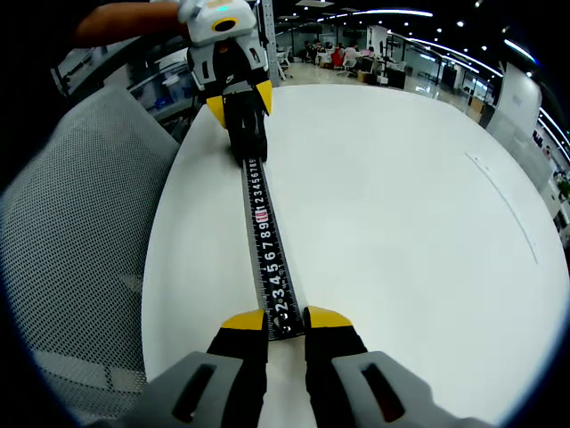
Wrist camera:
[request] Edge to edge, how wide is the black tape measure (m)?
[reply] The black tape measure has a width of 0.025 meters.
